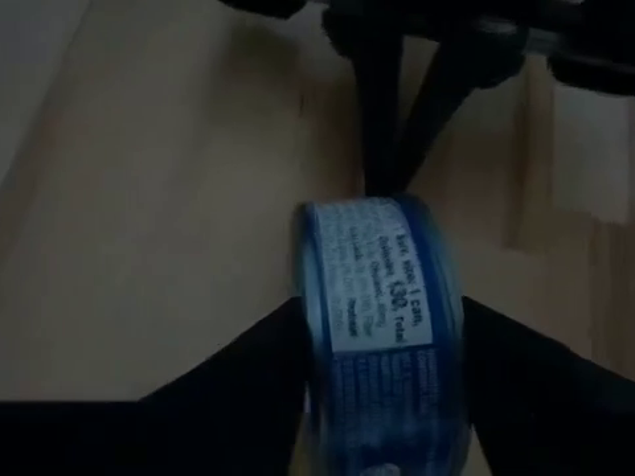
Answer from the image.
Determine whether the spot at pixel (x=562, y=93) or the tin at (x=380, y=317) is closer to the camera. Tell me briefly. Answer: That's the tin at (x=380, y=317).
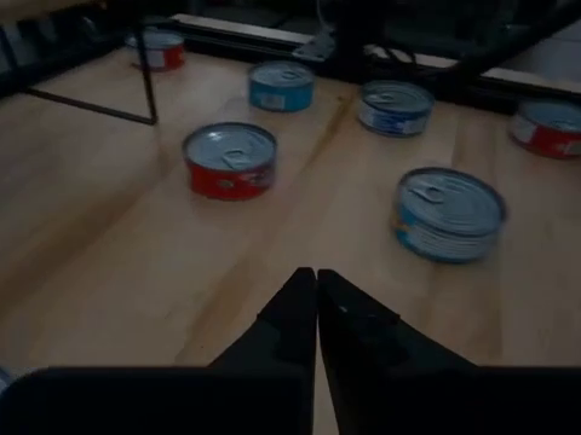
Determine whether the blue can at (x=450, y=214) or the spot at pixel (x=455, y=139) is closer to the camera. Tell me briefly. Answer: That's the blue can at (x=450, y=214).
